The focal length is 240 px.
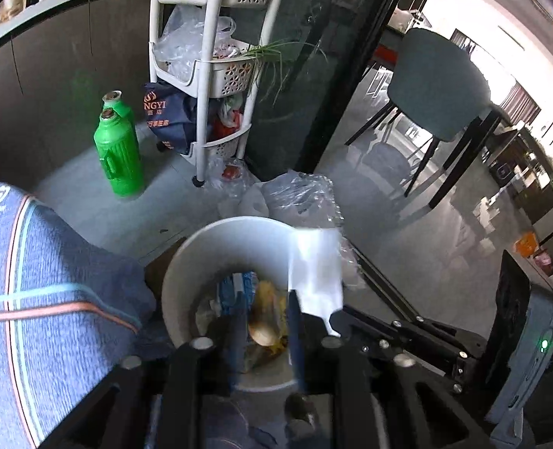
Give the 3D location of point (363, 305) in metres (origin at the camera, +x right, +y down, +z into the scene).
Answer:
(0.314, 0.287, 0.779)

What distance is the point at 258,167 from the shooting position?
0.941 meters

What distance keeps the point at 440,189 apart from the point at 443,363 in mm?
1346

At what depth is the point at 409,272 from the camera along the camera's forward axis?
928 millimetres

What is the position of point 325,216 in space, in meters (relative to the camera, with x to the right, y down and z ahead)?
(0.141, -0.025, 0.677)

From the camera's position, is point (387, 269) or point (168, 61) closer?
point (168, 61)

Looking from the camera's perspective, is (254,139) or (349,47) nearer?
(349,47)

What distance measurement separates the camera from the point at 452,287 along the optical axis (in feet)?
3.151

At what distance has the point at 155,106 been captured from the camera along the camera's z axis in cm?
63.1

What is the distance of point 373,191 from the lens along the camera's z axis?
45.71 inches

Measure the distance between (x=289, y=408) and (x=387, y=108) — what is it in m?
1.372

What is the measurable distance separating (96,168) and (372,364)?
1.117 m

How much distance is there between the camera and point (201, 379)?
0.062 m

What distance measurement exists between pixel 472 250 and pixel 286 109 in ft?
4.845

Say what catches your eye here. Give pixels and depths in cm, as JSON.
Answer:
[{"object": "white basket rack", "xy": [209, 74], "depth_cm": 50.2}, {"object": "round white bin", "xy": [190, 259], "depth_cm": 26.0}, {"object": "white plastic bag", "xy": [318, 271], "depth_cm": 17.3}, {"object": "blue-and-white wrapper", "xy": [234, 286], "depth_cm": 35.8}]

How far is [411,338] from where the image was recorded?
0.471 feet

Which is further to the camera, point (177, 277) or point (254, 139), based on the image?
point (254, 139)

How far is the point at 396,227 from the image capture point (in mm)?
1064
